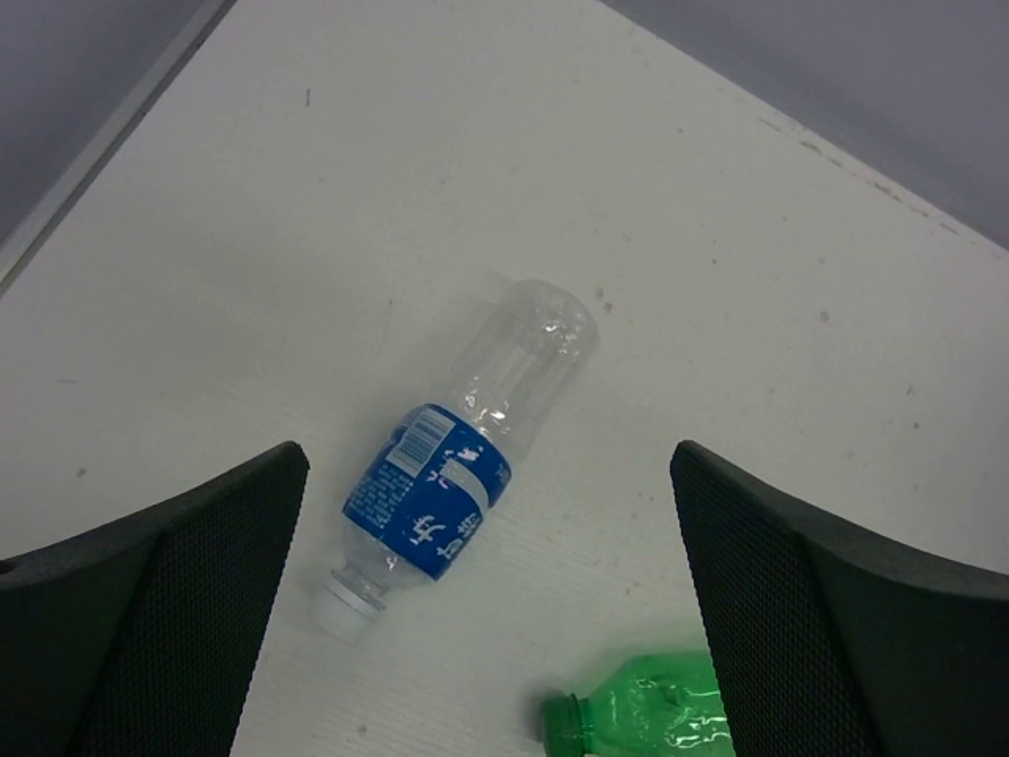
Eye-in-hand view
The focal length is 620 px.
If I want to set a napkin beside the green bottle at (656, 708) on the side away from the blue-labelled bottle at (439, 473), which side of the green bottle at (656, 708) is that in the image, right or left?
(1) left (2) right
(2) right
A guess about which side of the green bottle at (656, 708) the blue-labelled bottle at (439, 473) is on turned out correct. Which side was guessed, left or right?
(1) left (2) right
(1) left
